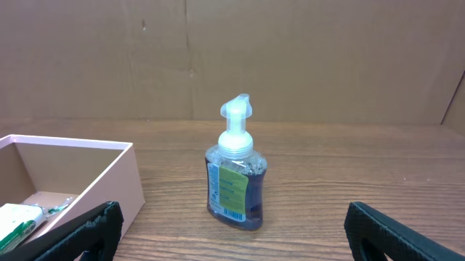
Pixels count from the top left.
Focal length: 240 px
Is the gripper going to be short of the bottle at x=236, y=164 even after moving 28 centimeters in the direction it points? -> No
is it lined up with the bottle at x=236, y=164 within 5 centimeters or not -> No
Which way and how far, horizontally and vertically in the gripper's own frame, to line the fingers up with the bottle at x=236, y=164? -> Right by 0.6 centimeters and down by 8.0 centimeters
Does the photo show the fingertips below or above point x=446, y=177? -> Below
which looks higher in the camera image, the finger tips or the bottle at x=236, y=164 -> The bottle at x=236, y=164
